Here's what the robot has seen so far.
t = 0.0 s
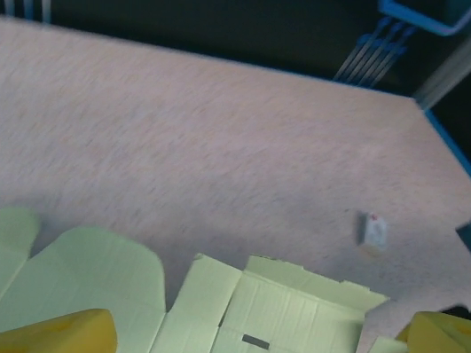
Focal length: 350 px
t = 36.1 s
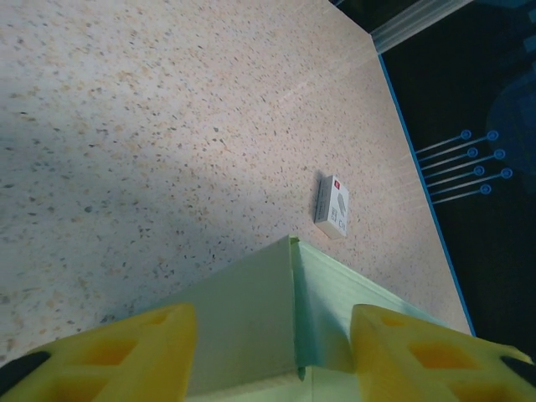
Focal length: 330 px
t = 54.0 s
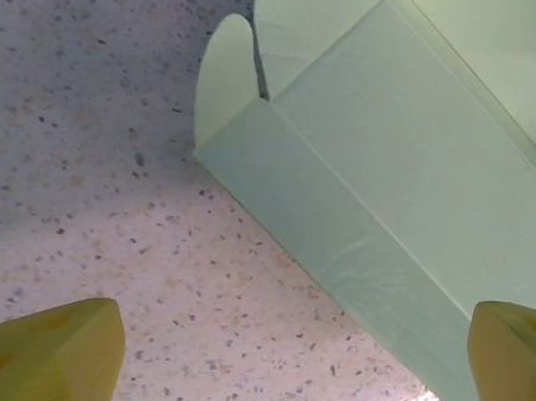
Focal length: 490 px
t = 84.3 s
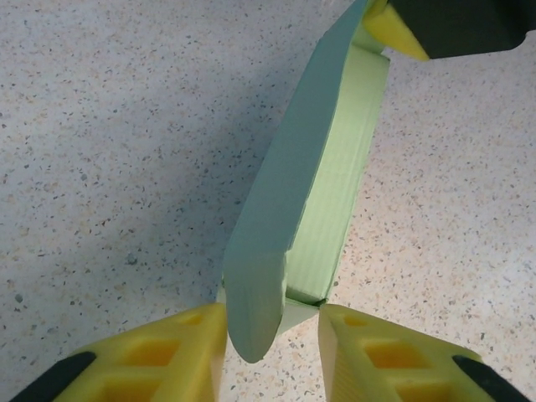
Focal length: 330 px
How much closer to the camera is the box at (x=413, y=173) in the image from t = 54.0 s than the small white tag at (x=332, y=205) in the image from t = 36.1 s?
0.115 metres.

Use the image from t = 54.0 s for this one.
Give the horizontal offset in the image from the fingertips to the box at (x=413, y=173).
0.045 metres right.

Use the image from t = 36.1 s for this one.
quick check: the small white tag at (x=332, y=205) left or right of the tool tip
Right.

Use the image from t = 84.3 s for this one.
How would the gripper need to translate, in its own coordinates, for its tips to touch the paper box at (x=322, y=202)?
0.020 metres right; 0.014 metres up; 0.048 metres forward.

